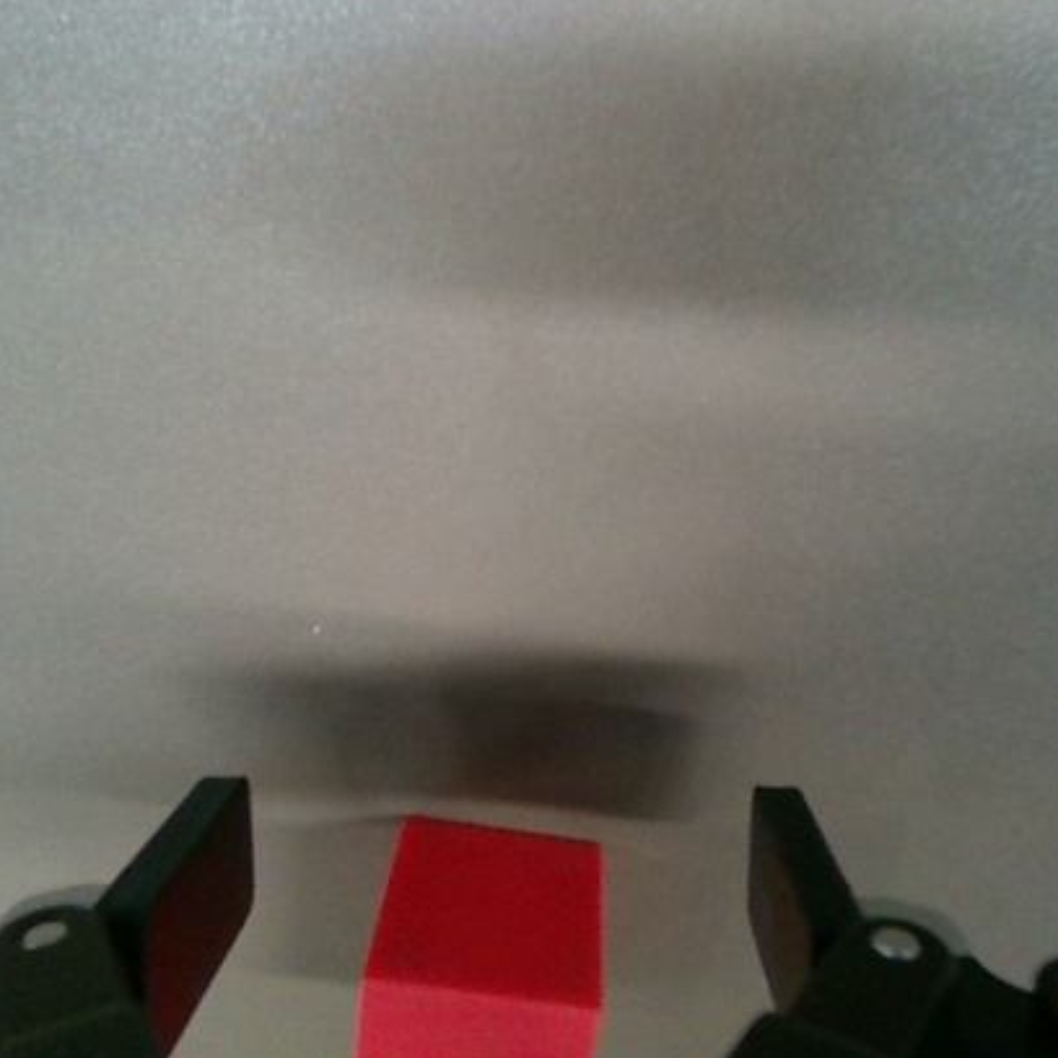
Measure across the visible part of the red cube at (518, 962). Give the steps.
True size ≈ 3.5 cm
Edges: (369, 952), (602, 968)
Apparent size = √((602 − 369)² + (968 − 952)²) = 234 px
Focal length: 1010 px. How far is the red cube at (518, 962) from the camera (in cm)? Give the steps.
Distance from the camera = focal length × true size ÷ apparent size = 1010 × 3.5 ÷ 234 = 15.1 cm
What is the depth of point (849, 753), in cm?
16.6
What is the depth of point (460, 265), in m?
0.140
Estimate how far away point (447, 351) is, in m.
0.145
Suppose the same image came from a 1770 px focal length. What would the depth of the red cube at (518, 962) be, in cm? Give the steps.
Distance from the camera = focal length × true size ÷ apparent size = 1770 × 3.5 ÷ 234 = 26.5 cm
